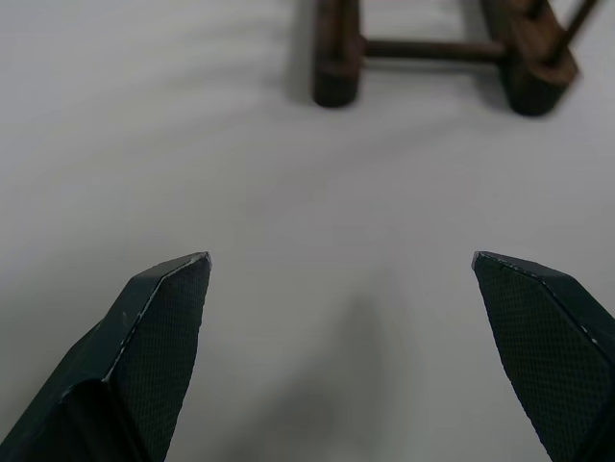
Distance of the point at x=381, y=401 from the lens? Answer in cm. 10.7cm, roughly.
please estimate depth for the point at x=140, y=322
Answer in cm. 6.5cm, roughly.
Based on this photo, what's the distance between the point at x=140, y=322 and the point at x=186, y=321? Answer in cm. approx 1.8cm
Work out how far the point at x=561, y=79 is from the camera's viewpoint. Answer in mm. 155mm, roughly.
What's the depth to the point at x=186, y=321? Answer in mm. 83mm or so.
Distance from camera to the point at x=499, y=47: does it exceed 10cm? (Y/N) Y
